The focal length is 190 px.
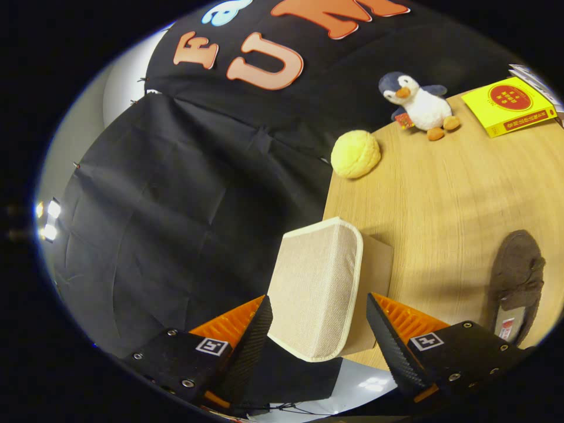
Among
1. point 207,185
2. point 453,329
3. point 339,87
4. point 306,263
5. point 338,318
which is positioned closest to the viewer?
point 453,329

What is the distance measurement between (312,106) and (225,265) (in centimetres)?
91.6

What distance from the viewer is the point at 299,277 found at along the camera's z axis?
342mm

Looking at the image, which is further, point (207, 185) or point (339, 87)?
point (207, 185)

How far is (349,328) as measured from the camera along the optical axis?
0.765 feet

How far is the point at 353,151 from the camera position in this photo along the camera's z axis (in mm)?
515

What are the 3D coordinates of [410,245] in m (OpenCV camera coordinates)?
(0.267, 0.081, 0.333)

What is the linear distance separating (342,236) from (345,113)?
0.73 meters

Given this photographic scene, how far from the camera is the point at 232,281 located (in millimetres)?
795

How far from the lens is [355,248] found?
29.3cm

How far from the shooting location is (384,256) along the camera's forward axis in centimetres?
33.4

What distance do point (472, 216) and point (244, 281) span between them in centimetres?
86.8

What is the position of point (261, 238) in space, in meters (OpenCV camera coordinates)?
(-0.099, 0.147, 0.910)

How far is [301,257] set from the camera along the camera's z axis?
0.37 m

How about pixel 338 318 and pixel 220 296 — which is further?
pixel 220 296

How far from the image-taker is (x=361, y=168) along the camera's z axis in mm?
537

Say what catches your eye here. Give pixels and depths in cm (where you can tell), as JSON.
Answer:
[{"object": "wooden table", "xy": [451, 194], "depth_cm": 28.3}, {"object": "dark brown shoe", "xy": [515, 282]}, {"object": "beige storage box", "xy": [318, 288], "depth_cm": 28.2}, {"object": "yellow ball", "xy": [355, 153], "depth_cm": 51.4}, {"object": "plush penguin", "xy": [423, 105], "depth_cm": 31.0}, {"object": "yellow book", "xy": [509, 109]}]

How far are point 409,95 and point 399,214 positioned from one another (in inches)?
13.90
